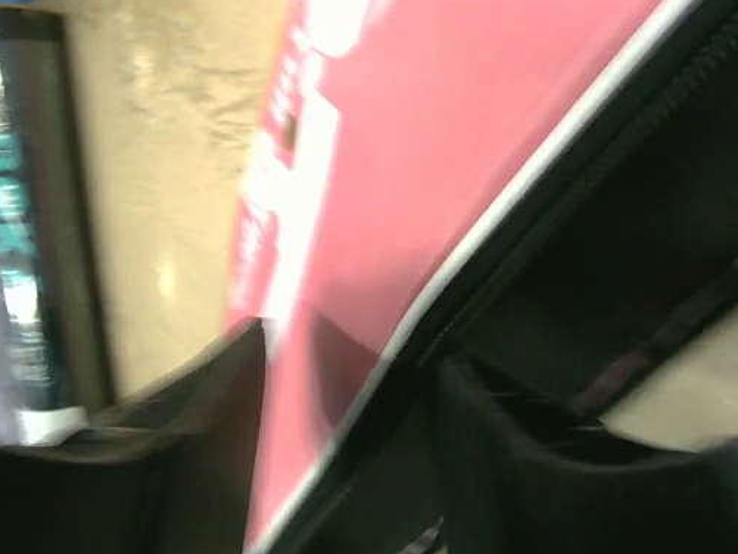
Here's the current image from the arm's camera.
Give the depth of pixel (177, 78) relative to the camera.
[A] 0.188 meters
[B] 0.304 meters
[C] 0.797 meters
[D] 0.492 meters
[B] 0.304 meters
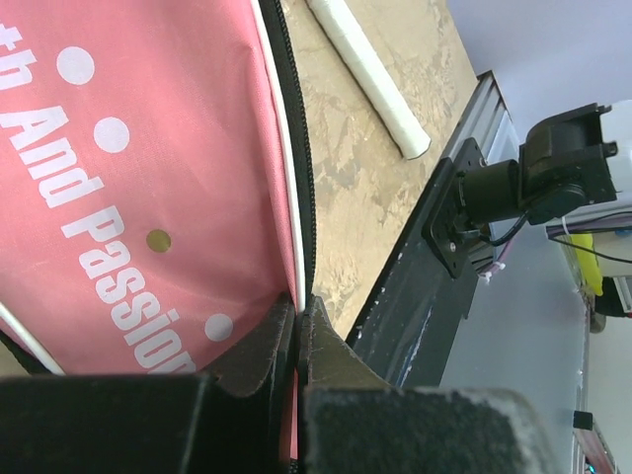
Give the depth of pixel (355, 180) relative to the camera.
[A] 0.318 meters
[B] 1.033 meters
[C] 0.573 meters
[A] 0.318 meters
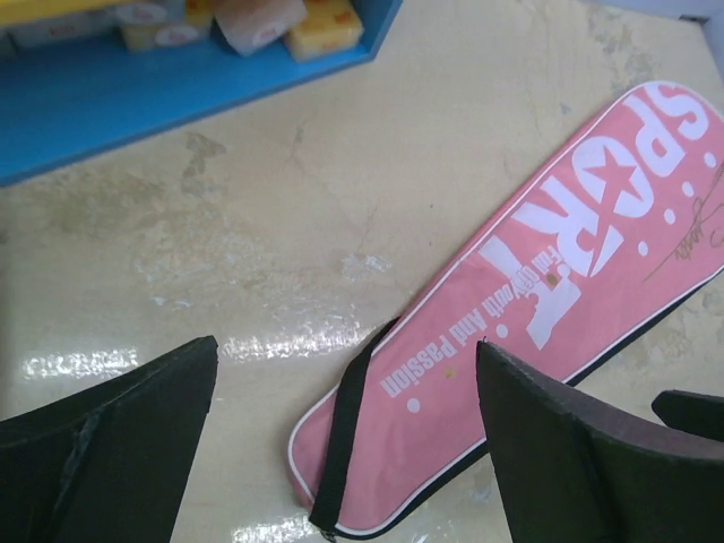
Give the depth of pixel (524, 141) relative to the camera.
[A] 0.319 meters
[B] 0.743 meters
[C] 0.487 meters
[C] 0.487 meters
